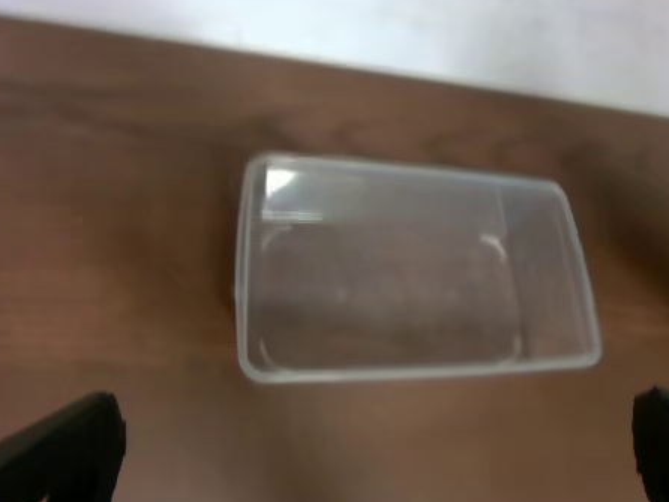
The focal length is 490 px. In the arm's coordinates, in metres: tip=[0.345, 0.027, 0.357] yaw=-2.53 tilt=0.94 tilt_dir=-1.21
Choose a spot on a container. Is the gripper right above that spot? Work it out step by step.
Container: pixel (413, 274)
Where the gripper would land: (255, 457)
Offset right in the image ≈ 0.142 m
Offset up in the image ≈ 0.184 m
Image right, in the arm's axes = (cos(yaw), sin(yaw)) = (cos(-2.53), sin(-2.53)) = (-0.819, -0.574)
Image up, in the arm's axes = (-sin(yaw), cos(yaw)) = (0.574, -0.819)
Move = offset right × image right + offset up × image up = 0.142 × (-0.819, -0.574) + 0.184 × (0.574, -0.819) = (-0.011, -0.232) m
Target = tip + move = (0.345, 0.027) + (-0.011, -0.232) = (0.334, -0.205) m
Distance to move = √((-0.011)² + (-0.232)²) = 0.232 m
Lined up (within 0.02 m)? 0.232 ≥ 0.02, so no
